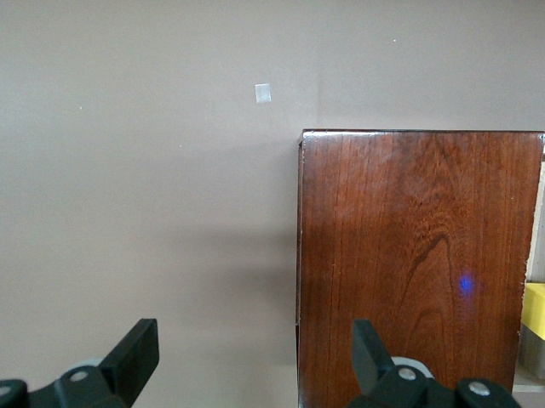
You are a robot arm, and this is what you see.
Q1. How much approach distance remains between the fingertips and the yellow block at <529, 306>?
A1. Roughly 0.210 metres.

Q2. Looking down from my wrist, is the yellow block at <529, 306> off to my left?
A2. no

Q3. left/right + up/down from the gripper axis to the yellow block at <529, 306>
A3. 0.304 metres right / 0.071 metres down.

